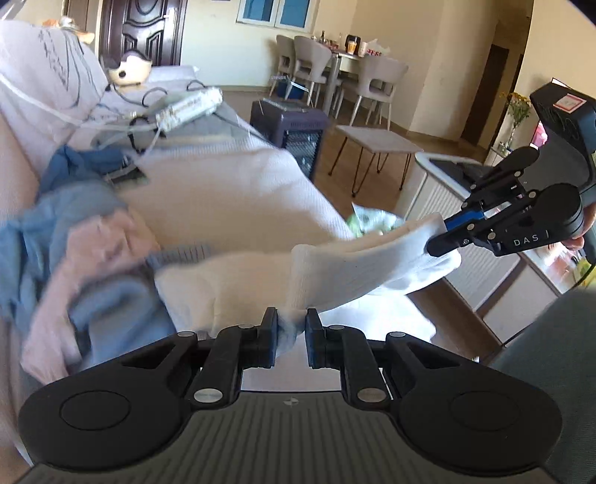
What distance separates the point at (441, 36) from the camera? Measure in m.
Maybe 2.127 metres.

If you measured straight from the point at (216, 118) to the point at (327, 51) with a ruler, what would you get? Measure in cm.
Roughly 225.7 centimetres in a straight line.

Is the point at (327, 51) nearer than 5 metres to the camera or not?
yep

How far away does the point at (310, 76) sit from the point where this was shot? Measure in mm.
2434 millimetres from the camera.

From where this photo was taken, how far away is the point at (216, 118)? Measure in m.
The point at (216, 118) sits about 0.649 metres away.

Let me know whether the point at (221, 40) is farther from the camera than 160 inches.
nope

